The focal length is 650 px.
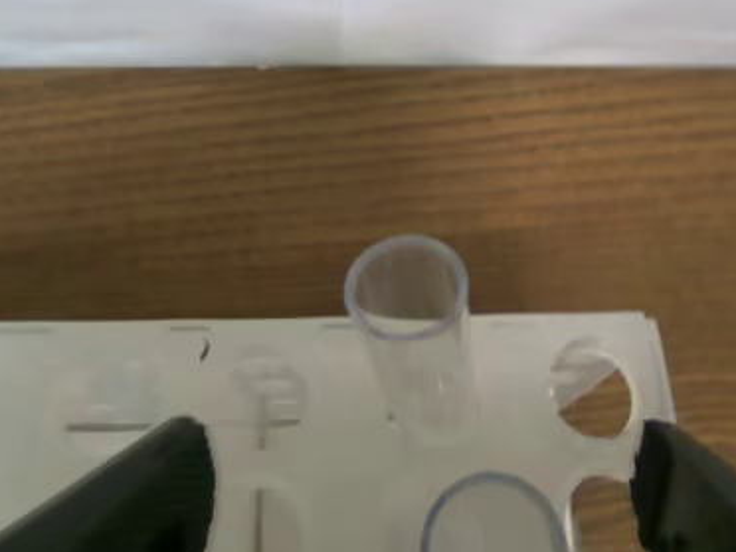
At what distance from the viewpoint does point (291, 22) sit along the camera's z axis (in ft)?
0.811

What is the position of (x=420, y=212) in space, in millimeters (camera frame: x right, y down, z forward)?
(20, -23, 237)

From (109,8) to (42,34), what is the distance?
0.031 meters

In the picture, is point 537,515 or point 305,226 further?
point 305,226

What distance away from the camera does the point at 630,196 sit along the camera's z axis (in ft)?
0.790

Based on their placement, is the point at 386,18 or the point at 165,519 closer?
the point at 165,519

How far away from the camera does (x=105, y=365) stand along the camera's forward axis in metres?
0.116

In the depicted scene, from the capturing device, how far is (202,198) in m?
0.237

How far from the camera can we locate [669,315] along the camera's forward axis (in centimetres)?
22.1

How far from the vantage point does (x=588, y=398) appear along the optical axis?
21.0 cm

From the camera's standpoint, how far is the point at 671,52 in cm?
26.1

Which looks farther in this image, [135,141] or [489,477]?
[135,141]

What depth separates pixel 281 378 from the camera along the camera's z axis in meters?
0.116

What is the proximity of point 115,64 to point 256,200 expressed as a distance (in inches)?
3.39

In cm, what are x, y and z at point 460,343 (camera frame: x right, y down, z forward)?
(1.7, 1.2, 11.8)

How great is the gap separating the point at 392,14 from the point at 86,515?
21.7 cm
